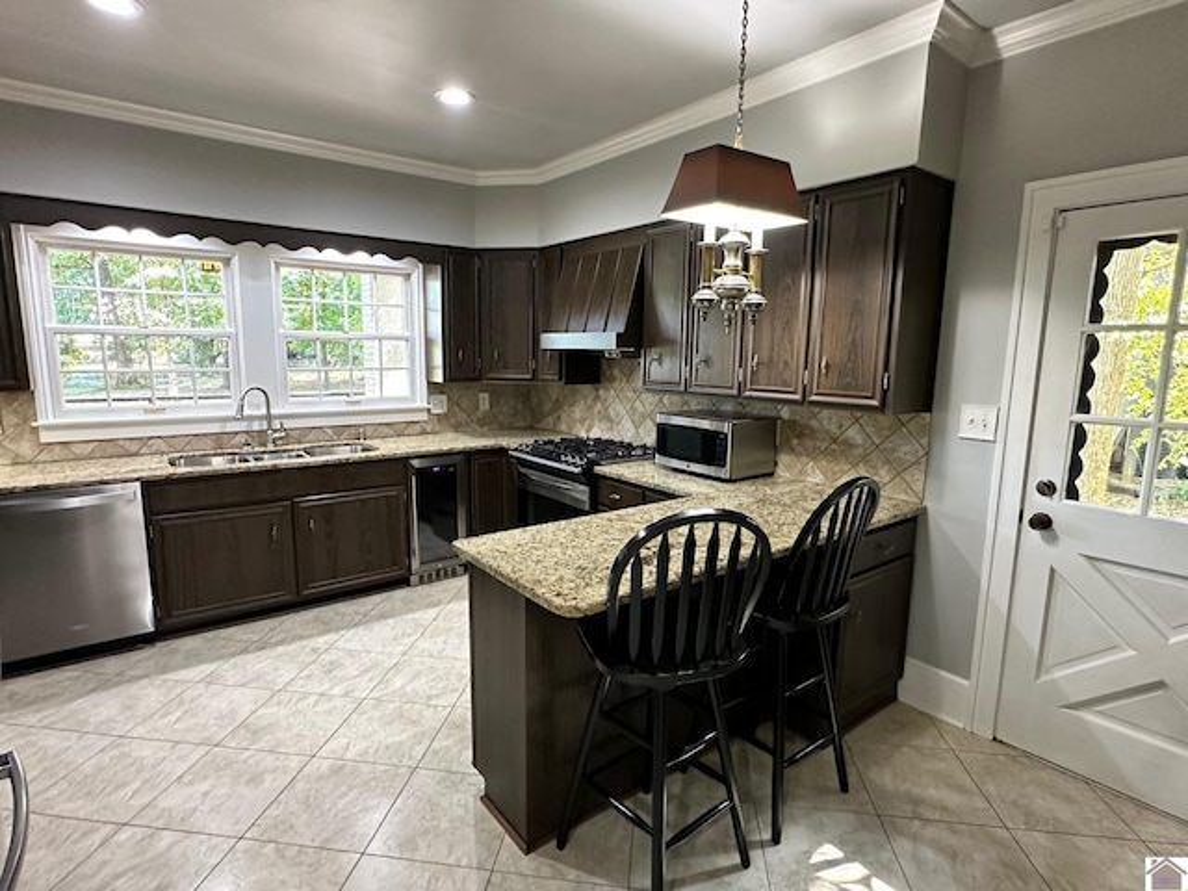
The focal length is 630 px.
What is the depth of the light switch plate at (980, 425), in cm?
244.3
